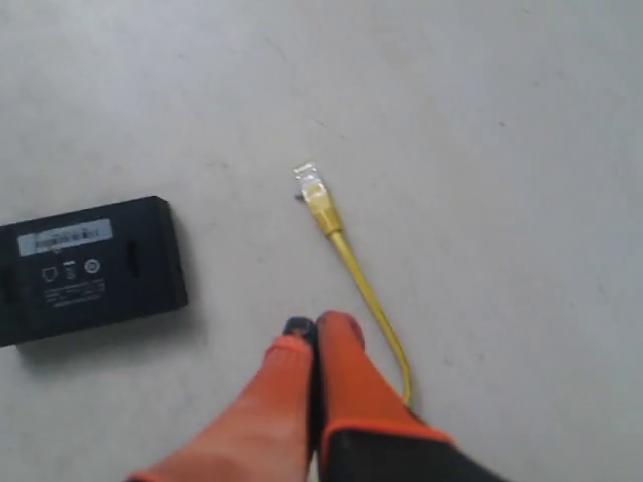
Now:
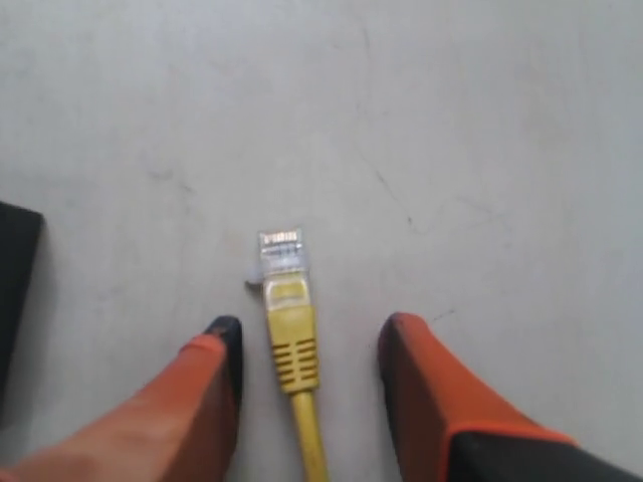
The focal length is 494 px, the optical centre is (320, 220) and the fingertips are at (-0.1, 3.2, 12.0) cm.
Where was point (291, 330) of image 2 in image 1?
[320, 206]
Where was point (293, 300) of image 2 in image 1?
[318, 193]
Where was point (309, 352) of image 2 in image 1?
[331, 213]
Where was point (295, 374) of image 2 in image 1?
[328, 224]
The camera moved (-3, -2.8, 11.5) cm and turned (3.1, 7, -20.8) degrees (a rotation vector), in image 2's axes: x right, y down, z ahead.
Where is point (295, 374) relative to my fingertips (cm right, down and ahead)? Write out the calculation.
In image 1: (328, 224)
Lens distortion: small
With the camera's turn undone = (328, 224) rotated by (-3.1, -7, 20.8) degrees = (262, 242)
Disparity in y = 242 − 374 = -132 px
Pixels from centre = 242 − 220 = 22 px
Depth = (focal length × move down − pixels from centre × move ahead) ÷ disparity = (494 × (-2.8) − 22 × 11.5) ÷ (-132) = (-1383.2 − 253) ÷ (-132) = -1636.2 ÷ (-132) = 12.4 cm
Right of the camera = (x − centre x) × depth ÷ focal length = (295 − 320) × 12.4 ÷ 494 = -0.6 cm
Down from the camera = (y − centre y) × depth ÷ focal length = (374 − 220) × 12.4 ÷ 494 = 3.9 cm
From the fingertips = (right, down, depth) − fingertips = (-0.6, 3.9, 12.4) − (-0.1, 3.2, 12.0) = (-0.5, 0.7, 0.4) cm
Would closing now pinch that exact spot? yes
